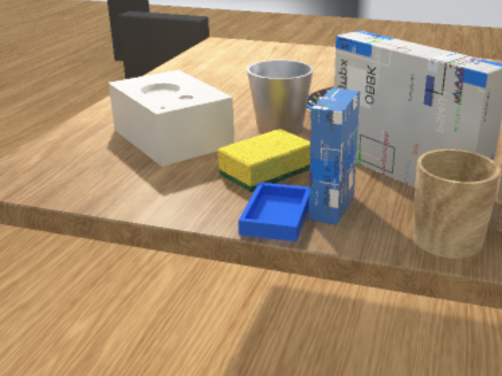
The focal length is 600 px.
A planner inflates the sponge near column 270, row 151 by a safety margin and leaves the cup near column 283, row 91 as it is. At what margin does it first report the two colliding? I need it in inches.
1.7
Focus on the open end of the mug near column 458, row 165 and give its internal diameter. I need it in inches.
2.7
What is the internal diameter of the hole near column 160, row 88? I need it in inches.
2.1
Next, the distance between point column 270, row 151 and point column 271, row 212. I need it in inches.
3.9
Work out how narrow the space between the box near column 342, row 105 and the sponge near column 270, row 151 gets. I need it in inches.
2.2
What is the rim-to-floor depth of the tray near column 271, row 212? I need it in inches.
0.5
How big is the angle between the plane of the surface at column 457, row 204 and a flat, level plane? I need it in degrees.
88
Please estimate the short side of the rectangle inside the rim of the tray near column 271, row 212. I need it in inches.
1.9
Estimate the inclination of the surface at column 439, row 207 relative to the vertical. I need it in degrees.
3
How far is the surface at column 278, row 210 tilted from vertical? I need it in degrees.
90
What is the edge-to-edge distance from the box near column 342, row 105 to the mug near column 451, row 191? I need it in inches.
2.9
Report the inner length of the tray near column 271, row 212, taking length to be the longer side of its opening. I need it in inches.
2.9
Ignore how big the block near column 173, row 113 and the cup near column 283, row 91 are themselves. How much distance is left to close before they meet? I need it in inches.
1.6
